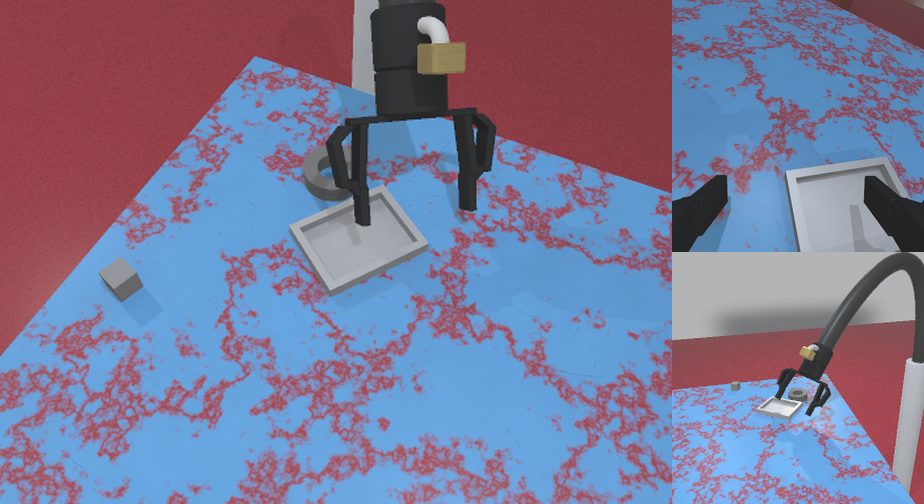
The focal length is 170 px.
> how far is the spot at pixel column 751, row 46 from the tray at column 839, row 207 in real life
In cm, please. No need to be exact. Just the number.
27
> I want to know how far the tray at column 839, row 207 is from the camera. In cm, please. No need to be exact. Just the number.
15
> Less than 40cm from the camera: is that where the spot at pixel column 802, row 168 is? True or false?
true
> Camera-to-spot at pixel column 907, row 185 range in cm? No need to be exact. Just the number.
18
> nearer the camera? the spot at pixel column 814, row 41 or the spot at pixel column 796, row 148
spot at pixel column 796, row 148
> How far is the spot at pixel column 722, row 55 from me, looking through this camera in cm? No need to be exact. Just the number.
26
